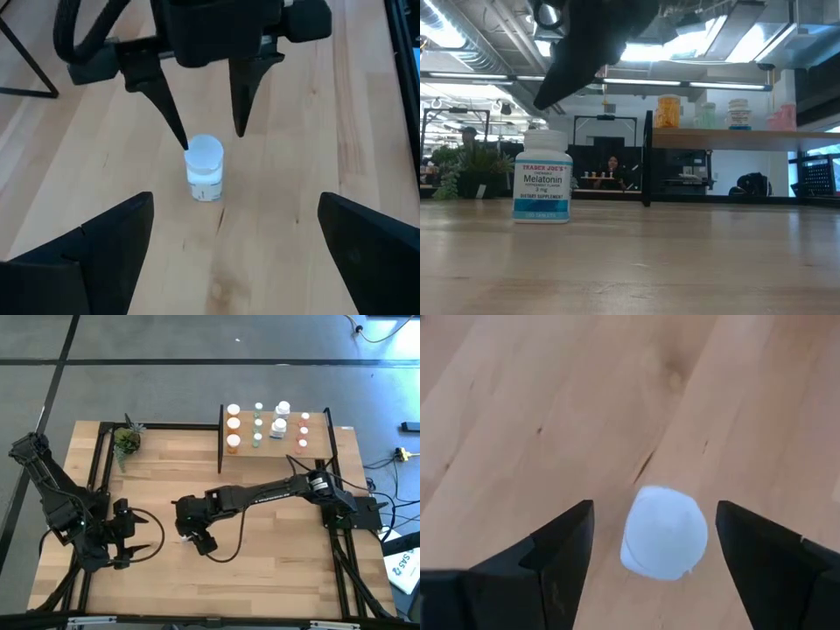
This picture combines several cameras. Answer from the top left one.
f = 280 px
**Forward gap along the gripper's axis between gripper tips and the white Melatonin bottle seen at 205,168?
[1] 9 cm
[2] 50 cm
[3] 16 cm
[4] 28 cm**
[3]

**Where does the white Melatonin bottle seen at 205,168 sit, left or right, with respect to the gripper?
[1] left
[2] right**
[1]

